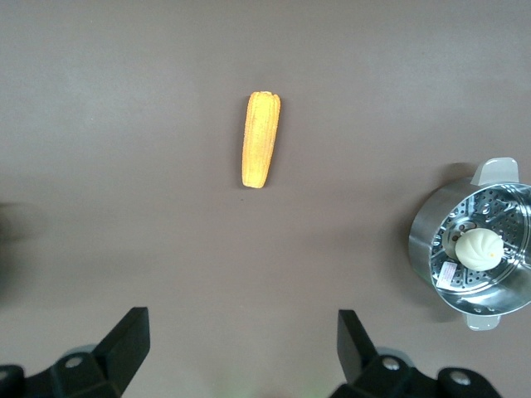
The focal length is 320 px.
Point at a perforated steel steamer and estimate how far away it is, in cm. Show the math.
Position in the image: (491, 201)
Opposite edges: (470, 178), (470, 327)
Size in the image = 327 - 178 = 149 px
Actual size ~ 26.8 cm
Depth = focal length * actual size / size in the image = 320 * 26.8 / 149 = 57.6 cm
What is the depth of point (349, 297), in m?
0.627
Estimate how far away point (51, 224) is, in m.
0.568
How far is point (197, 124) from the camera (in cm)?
54.3
